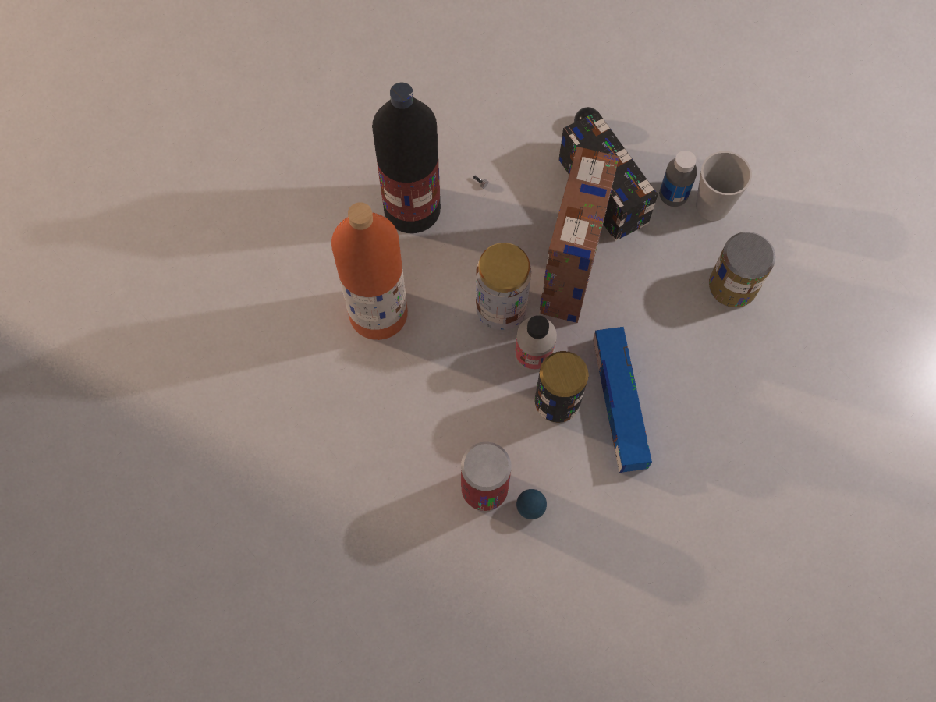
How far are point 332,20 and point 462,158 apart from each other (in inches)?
13.43

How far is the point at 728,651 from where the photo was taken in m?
1.493

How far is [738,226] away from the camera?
1724 mm

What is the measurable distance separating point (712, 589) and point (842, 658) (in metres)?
0.189

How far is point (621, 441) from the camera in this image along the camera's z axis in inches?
61.42

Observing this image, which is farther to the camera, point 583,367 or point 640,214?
point 640,214

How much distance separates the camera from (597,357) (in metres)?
1.638

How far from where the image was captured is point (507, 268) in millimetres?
1535

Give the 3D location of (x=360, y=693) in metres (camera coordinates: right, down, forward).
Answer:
(-0.141, 0.451, 1.473)

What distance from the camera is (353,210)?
1382mm

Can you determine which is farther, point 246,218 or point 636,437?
point 246,218

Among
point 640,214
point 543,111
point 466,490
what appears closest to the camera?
point 466,490

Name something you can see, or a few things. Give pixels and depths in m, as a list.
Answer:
- bottle (534, 342): 1.554 m

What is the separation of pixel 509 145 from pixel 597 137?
0.535 feet

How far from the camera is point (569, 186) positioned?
4.935 feet

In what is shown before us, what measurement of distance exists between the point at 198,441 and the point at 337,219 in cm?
40.0

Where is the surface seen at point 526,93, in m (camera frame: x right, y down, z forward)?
(0.095, -0.416, 1.811)

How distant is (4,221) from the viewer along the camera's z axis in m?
1.726
